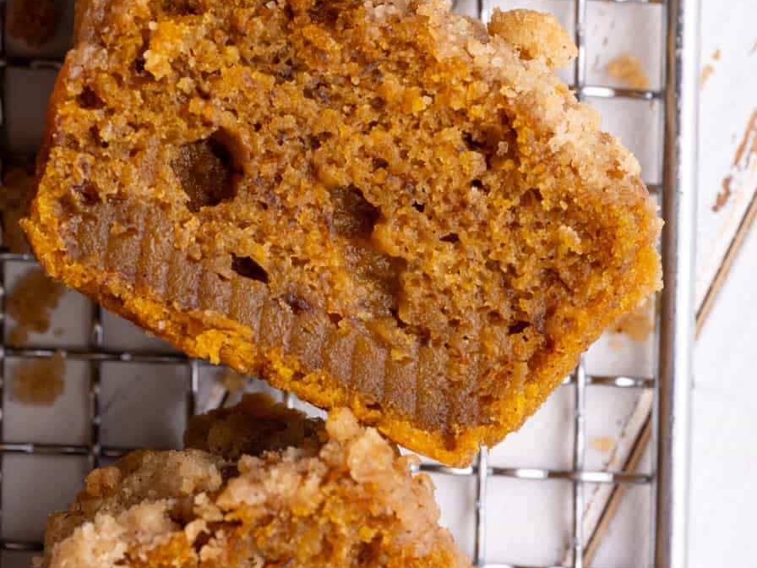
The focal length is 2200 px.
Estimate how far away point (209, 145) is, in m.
0.248
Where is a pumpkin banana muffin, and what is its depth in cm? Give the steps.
Position in the image: (338, 188)
Endpoints: (64, 69), (629, 307)
Apparent size = √((629 - 64)² + (307 - 69)²) = 613 px
Actual size ≈ 6.8 cm
Distance = focal length · actual size / apparent size = 2200 · 6.8 / 613 = 24.4 cm
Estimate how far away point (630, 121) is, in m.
0.276
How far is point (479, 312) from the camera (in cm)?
24.7
